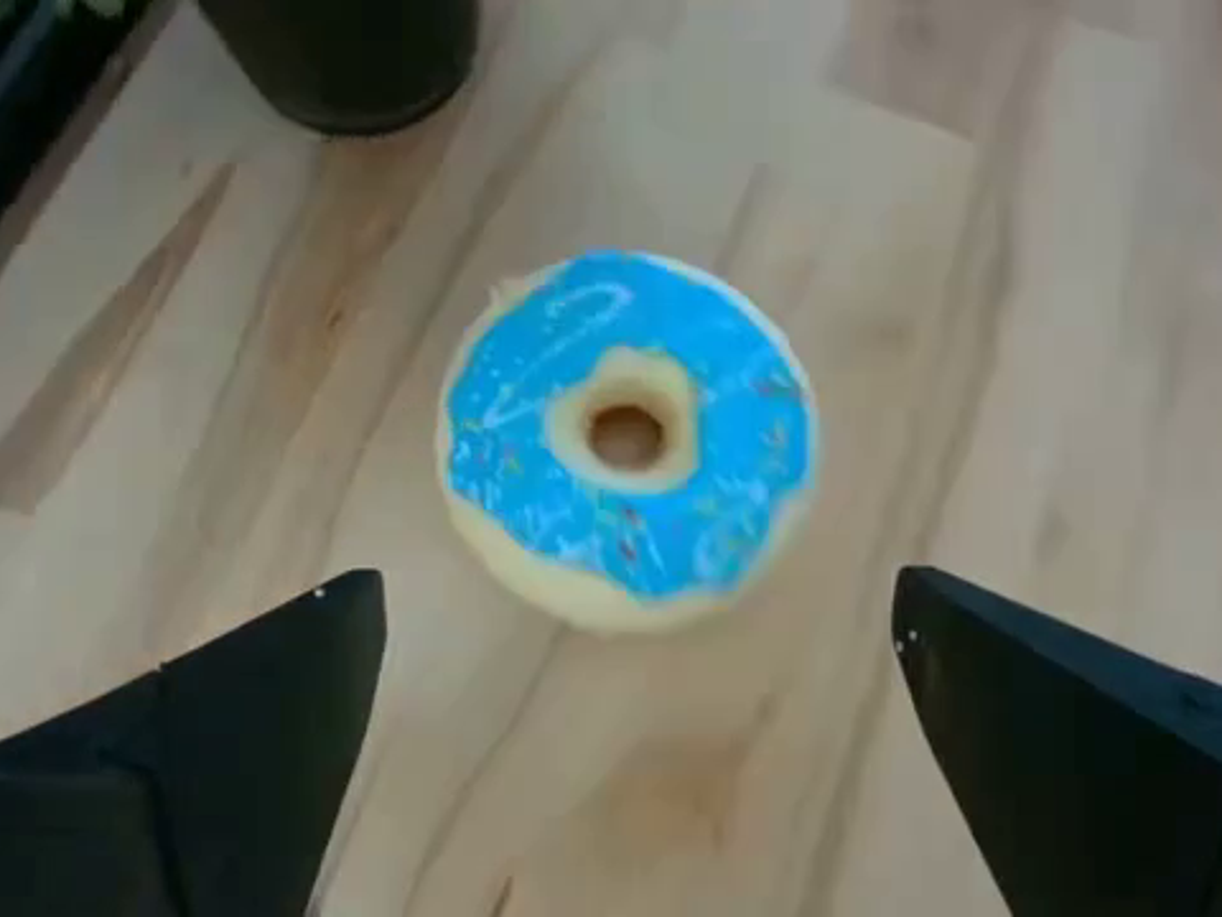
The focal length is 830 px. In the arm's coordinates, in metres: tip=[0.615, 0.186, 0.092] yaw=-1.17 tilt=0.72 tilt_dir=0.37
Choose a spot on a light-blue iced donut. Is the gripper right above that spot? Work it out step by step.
Light-blue iced donut: pixel (627, 472)
Spot straight below the gripper: (607, 682)
Offset right in the picture: about 0.002 m
Offset up in the picture: about 0.038 m
Picture right, in the arm's axes = (cos(yaw), sin(yaw)) = (cos(-1.17), sin(-1.17)) = (0.390, -0.921)
Picture up, in the arm's axes = (-sin(yaw), cos(yaw)) = (0.921, 0.390)
Move = offset right * picture right + offset up * picture up = 0.002 * (0.390, -0.921) + 0.038 * (0.921, 0.390) = (0.036, 0.013) m
New position = tip + move = (0.615, 0.186) + (0.036, 0.013) = (0.651, 0.199) m
Distance to move = sqrt(0.036^2 + 0.013^2) = 0.038 m
Lined up (within 0.02 m)? 0.038 >= 0.02, so no
